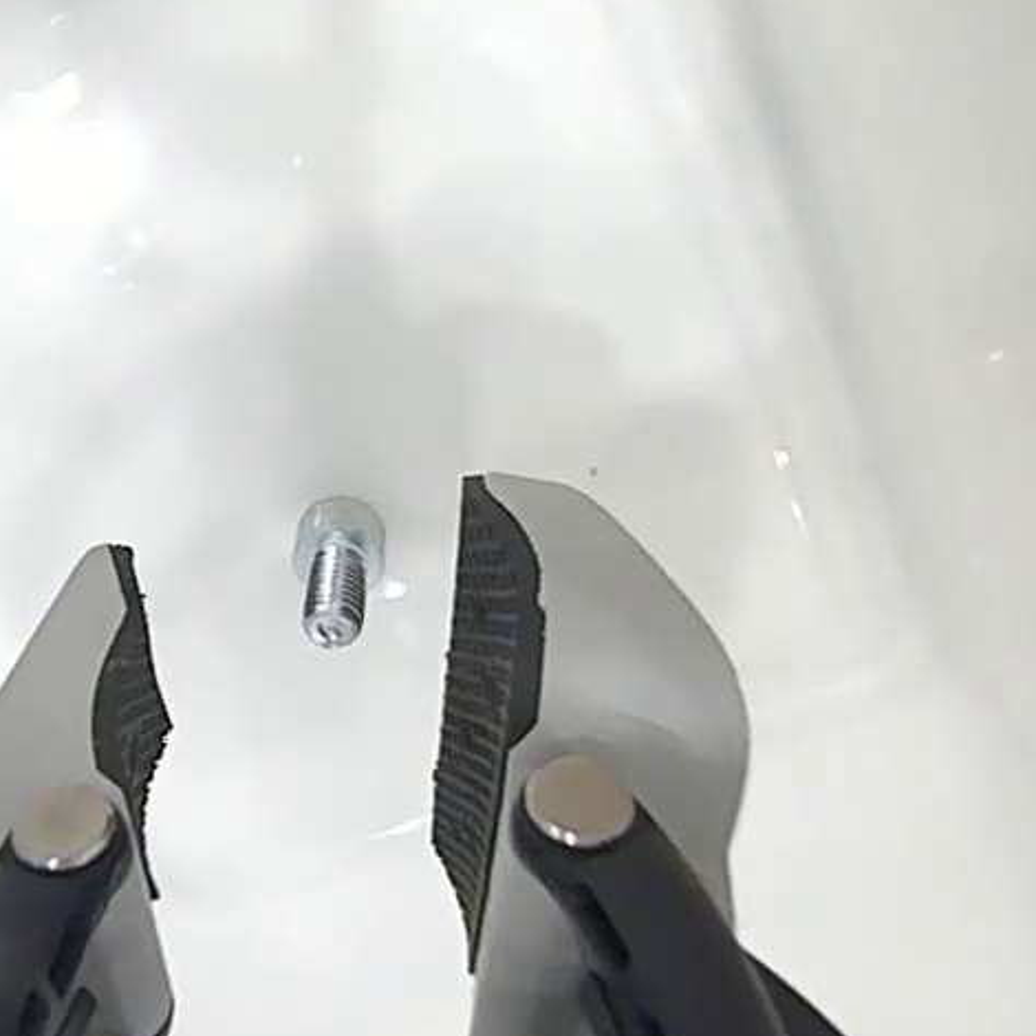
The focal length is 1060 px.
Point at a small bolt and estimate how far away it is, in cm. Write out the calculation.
Location: (331, 580)
Endpoints: (338, 497), (338, 649)
Size in pixels = 649 - 497 = 152 px
Physical size ~ 2.1 cm
Distance from the camera = focal length * physical size / size in pixels = 1060 * 2.1 / 152 = 14.6 cm
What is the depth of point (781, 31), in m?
0.107
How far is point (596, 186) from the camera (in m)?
0.119
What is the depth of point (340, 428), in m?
0.140
